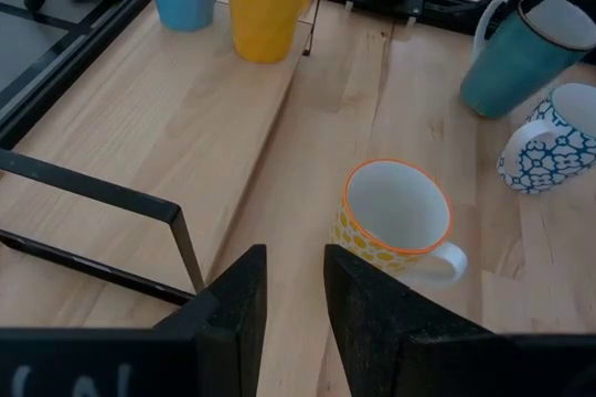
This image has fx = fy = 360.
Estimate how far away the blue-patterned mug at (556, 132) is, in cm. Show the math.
Real size ≈ 8.5 cm
Endpoints: (539, 101), (579, 173)
Apparent size = √((579 − 539)² + (173 − 101)²) = 82 px
Depth = focal length × real size ÷ apparent size = 360 × 8.5 ÷ 82 = 37.3 cm
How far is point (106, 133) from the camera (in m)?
0.364
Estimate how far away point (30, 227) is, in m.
0.303
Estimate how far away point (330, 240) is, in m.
0.354
